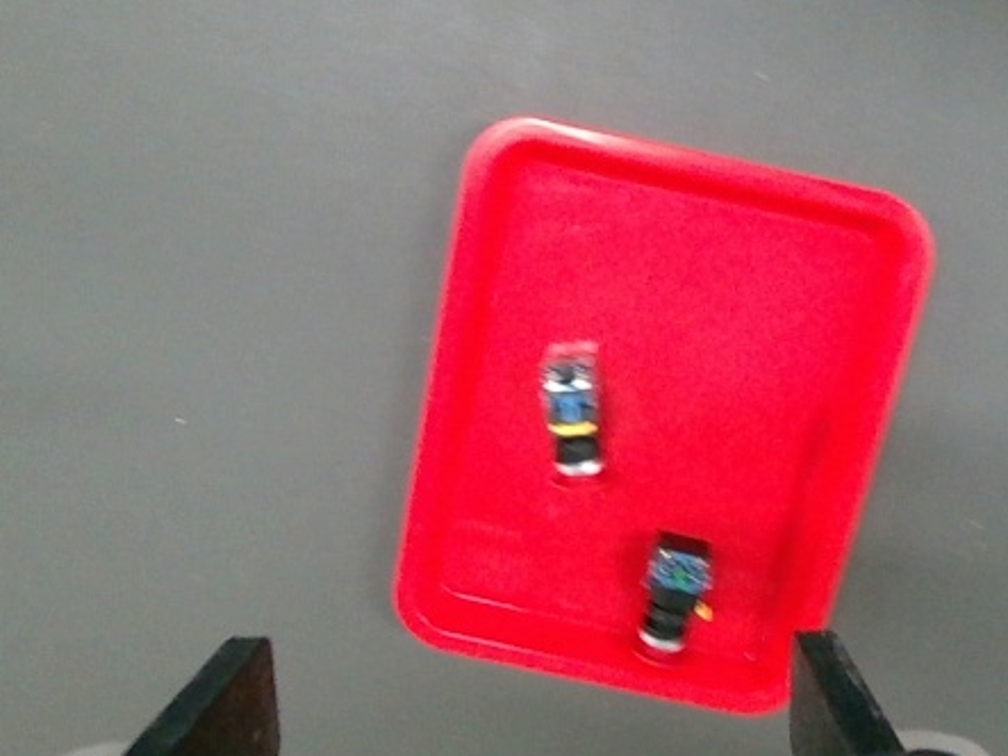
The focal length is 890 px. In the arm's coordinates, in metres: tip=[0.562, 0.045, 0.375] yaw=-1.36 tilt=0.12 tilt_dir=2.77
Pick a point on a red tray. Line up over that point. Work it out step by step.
Red tray: pixel (767, 301)
Where the gripper would land: (615, 344)
Gap right in the image ≈ 0.091 m
Gap up in the image ≈ 0.025 m
Image right, in the arm's axes = (cos(yaw), sin(yaw)) = (cos(-1.36), sin(-1.36)) = (0.209, -0.978)
Image up, in the arm's axes = (-sin(yaw), cos(yaw)) = (0.978, 0.209)
Move = gap right * image right + gap up * image up = 0.091 * (0.209, -0.978) + 0.025 * (0.978, 0.209) = (0.043, -0.084) m
Target = tip + move = (0.562, 0.045) + (0.043, -0.084) = (0.605, -0.039) m
Length of the move = sqrt(0.043^2 + (-0.084)^2) = 0.094 m
Lined up to begin with (within 0.02 m)? 0.094 >= 0.02, so no
